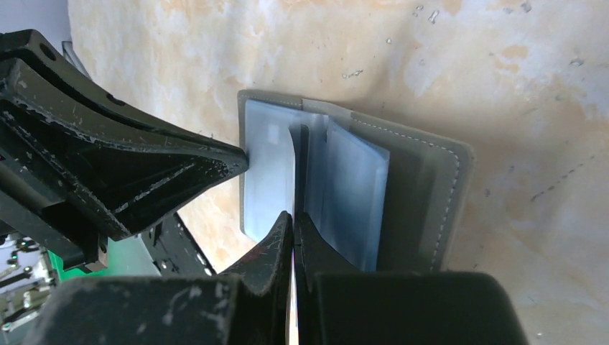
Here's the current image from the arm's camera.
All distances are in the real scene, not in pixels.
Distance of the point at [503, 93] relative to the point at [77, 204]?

about 7 inches

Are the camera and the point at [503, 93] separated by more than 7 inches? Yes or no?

no

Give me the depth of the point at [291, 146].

about 7 inches

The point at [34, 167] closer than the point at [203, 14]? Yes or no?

yes

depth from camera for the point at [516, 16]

about 4 inches

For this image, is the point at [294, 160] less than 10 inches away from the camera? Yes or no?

yes

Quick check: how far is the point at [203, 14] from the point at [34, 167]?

about 6 inches

